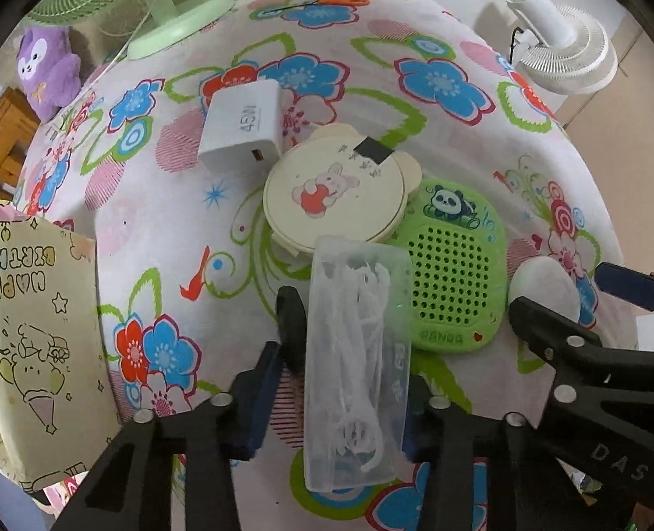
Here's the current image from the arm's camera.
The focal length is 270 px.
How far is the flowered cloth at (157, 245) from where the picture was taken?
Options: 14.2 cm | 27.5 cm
14.2 cm

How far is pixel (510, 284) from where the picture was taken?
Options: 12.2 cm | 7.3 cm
12.2 cm

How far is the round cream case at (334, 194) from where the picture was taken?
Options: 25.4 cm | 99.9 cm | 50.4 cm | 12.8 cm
12.8 cm

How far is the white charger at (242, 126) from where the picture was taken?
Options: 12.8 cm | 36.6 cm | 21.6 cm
12.8 cm

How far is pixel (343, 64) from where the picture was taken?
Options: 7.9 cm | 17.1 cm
17.1 cm

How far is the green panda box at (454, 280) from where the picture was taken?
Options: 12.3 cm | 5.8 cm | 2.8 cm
12.3 cm

